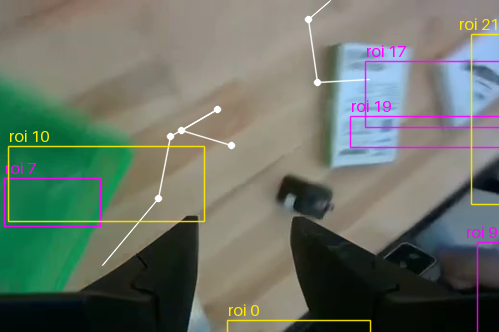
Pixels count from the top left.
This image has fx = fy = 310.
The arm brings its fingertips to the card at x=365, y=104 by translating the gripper 5 in to the right, 1 in up and 9 in forward.
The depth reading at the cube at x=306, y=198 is 11 in.
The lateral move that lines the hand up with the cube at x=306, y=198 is 3 in to the right.
